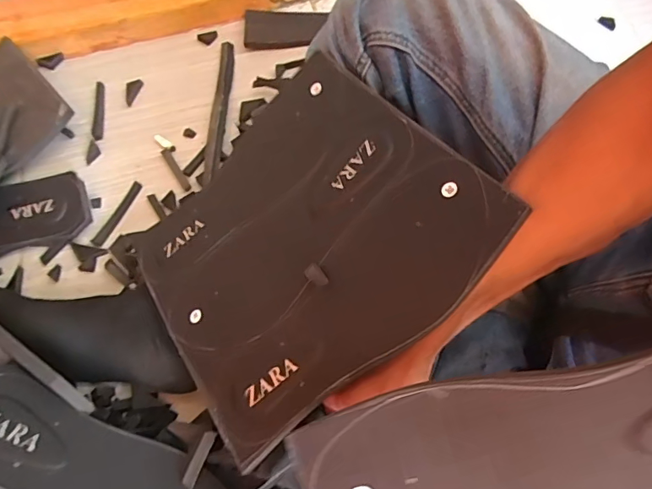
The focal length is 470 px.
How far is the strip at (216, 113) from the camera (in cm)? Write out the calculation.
Edges: (229, 42), (209, 181)
Real span ≈ 17.3 cm
Span in pixels = √((229 − 209)² + (181 − 42)²) = 140 px
Depth = focal length × real span / span in pixels = 470 × 17.3 / 140 = 58.1 cm
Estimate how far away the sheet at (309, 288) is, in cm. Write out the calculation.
Edges: (501, 186), (239, 470)
Real span ≈ 30.4 cm
Span in pixels = √((501 − 239)² + (470 − 186)²) = 386 px
Depth = focal length × real span / span in pixels = 470 × 30.4 / 386 = 37.0 cm
